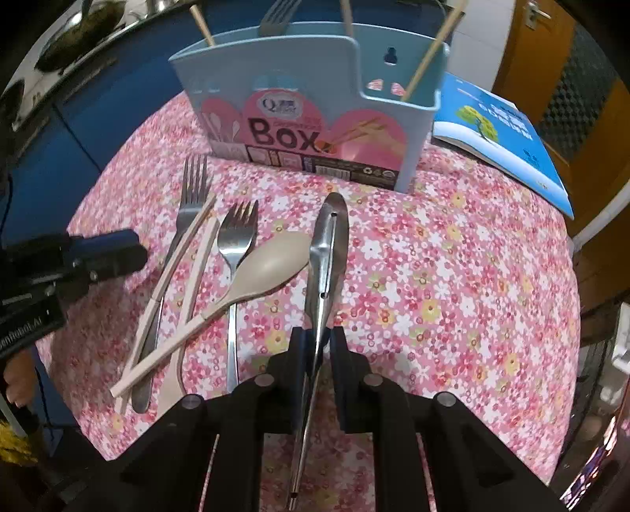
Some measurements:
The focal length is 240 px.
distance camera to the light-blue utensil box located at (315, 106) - 11.8 centimetres
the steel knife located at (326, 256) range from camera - 13.5 centimetres
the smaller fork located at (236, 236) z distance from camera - 14.3 centimetres
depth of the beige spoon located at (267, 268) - 13.5 centimetres
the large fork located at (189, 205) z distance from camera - 16.6 centimetres
